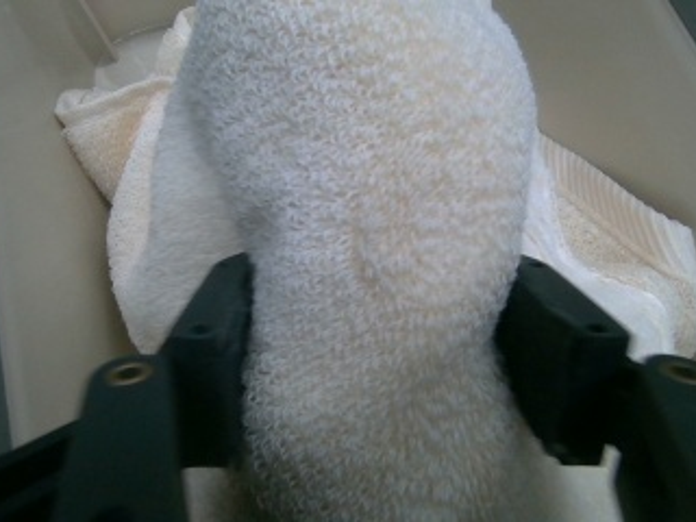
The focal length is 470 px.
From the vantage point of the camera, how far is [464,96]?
0.09 meters

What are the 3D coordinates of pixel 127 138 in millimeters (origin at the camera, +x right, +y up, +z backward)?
(-71, 40, -149)

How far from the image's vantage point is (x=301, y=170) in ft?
0.28

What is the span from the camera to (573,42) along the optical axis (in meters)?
0.17

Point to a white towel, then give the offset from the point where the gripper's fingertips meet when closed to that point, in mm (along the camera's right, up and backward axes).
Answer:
(368, 216), offset (-1, 15, 29)

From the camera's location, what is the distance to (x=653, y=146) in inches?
6.00

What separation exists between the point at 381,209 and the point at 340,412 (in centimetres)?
3.6

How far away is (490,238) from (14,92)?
0.13m

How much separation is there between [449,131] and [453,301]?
0.100ft

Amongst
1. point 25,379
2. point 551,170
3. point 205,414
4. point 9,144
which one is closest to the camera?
point 205,414

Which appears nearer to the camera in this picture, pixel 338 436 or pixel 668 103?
pixel 338 436

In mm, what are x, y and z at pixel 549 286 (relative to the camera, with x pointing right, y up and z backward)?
(36, -4, -85)

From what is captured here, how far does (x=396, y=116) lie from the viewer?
0.09 m

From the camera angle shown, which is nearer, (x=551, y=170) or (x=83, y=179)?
(x=83, y=179)

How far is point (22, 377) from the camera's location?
94 millimetres

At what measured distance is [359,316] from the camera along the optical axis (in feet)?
0.27

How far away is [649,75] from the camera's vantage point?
14.7cm
